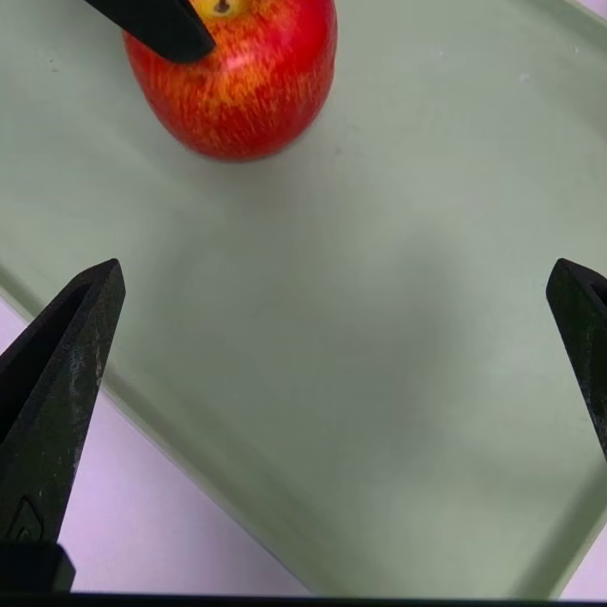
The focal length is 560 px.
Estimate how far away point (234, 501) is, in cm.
20.4
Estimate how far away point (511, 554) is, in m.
0.201
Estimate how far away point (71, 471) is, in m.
0.090
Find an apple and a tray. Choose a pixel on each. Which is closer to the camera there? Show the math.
Apple: pixel (237, 102), depth ≈ 18.4 cm
Tray: pixel (339, 369), depth ≈ 21.9 cm
Compare the depths: 18.4 < 21.9
Answer: apple
